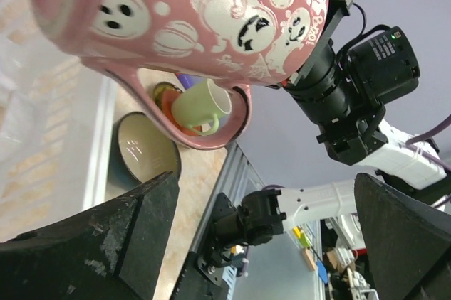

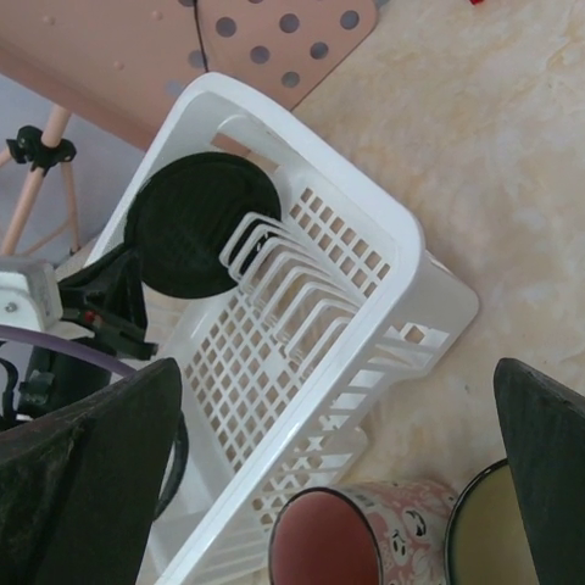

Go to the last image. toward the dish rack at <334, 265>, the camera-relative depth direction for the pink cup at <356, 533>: farther
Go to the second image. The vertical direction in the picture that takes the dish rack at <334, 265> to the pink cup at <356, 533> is down.
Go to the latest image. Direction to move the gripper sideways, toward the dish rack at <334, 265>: left.
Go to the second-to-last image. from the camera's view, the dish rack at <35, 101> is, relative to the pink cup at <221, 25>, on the left.
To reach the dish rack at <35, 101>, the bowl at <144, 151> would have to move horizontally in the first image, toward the left.
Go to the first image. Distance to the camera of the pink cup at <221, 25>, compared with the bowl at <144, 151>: closer.
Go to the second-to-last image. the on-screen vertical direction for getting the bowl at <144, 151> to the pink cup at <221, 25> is up
